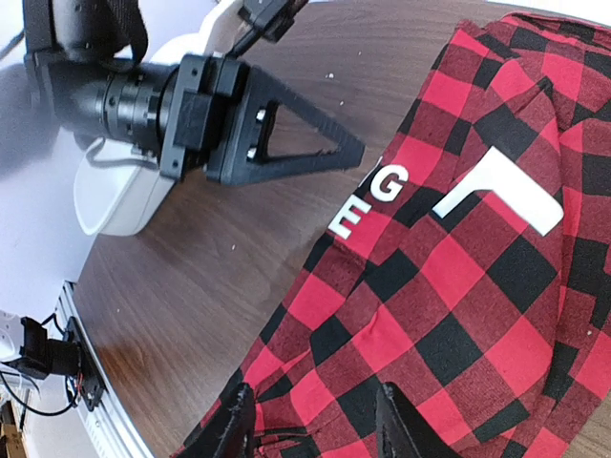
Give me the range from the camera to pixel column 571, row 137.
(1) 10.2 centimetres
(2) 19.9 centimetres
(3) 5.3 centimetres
2

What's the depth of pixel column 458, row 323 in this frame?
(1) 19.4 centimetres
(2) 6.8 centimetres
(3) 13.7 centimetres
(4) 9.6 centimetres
1

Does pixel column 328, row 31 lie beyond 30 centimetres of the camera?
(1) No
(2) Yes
2

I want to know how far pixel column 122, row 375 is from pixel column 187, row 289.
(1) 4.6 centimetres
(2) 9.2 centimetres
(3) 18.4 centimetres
3

